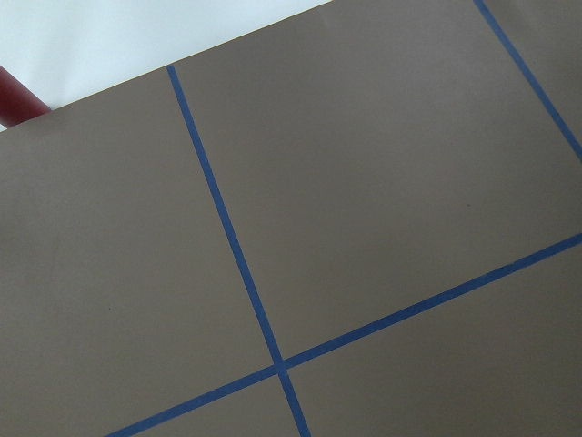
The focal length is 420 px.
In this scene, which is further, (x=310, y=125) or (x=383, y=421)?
(x=310, y=125)

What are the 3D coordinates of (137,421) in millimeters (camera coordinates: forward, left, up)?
(436, 159, -206)

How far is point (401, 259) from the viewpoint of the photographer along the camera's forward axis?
46.1cm

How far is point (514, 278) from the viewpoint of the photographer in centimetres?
44.7

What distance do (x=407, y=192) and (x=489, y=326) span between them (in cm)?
16.5

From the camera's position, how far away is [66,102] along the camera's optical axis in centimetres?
63.3

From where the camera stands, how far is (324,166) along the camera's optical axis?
19.55 inches

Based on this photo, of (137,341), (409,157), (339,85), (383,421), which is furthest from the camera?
(339,85)

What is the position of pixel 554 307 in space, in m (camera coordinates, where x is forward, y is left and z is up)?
(0.436, -0.272, -0.089)

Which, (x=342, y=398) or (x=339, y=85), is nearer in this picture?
(x=342, y=398)

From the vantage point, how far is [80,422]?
43.9 cm

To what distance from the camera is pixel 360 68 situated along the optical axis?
0.528 m

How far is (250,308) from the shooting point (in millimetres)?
459

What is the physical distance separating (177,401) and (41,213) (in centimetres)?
27.6

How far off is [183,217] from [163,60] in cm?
28.1

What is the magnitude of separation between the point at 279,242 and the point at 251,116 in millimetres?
164

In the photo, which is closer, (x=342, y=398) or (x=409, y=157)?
(x=342, y=398)

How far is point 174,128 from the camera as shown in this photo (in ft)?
1.719

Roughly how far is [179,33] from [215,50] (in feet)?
0.465

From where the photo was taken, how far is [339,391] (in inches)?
16.92

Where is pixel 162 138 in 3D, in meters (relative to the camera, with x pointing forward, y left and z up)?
(0.521, 0.159, 0.101)

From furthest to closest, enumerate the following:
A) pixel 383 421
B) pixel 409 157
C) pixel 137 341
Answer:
pixel 409 157 → pixel 137 341 → pixel 383 421

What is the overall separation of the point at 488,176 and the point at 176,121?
37.6 centimetres
